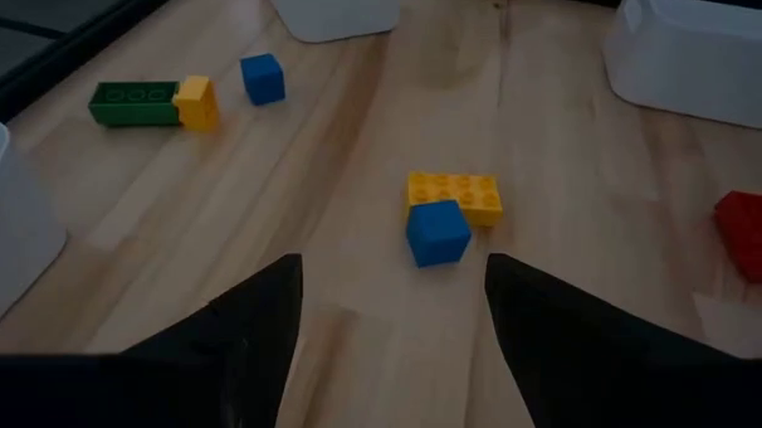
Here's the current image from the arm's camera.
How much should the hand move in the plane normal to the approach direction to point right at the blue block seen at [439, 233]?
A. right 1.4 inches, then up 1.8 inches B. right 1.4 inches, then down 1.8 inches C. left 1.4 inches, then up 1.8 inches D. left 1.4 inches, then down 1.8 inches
B

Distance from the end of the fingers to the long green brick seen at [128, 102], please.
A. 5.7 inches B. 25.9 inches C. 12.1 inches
C

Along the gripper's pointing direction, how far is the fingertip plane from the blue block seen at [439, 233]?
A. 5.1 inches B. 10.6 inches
A

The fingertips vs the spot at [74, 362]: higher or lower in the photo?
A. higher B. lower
A

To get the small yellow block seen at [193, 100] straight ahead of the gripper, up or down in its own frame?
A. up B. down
A

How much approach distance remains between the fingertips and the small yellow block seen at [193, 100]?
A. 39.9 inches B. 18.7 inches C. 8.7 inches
C

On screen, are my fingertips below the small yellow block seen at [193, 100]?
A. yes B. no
A

